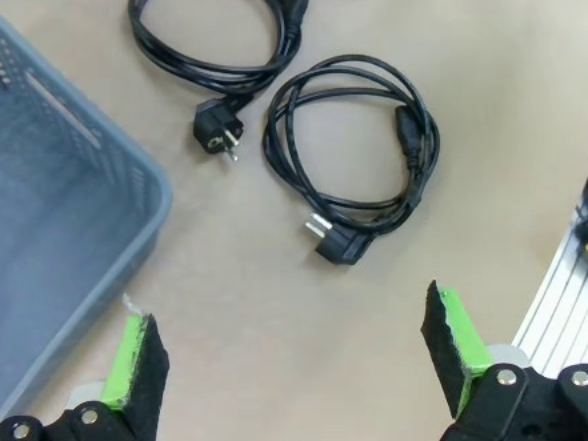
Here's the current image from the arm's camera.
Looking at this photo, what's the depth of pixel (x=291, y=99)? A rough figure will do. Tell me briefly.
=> 41 cm or so.
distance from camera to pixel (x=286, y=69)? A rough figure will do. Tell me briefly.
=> Around 42 cm.
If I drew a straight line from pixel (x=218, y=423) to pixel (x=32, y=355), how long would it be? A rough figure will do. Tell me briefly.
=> roughly 16 cm
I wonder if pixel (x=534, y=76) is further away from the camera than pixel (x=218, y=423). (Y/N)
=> Y.
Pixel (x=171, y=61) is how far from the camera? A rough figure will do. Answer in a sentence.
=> I'd say 38 cm.
